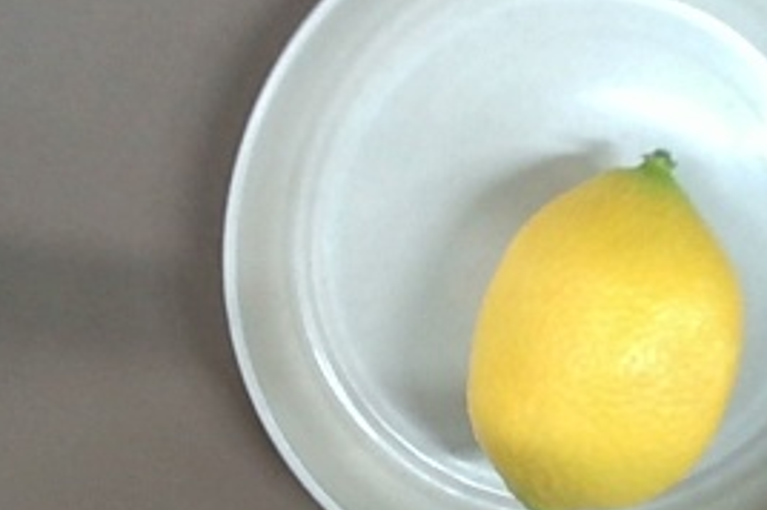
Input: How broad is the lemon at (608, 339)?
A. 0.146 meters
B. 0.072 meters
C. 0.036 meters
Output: B.
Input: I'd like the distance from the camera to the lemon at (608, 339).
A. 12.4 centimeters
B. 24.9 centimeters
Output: B.
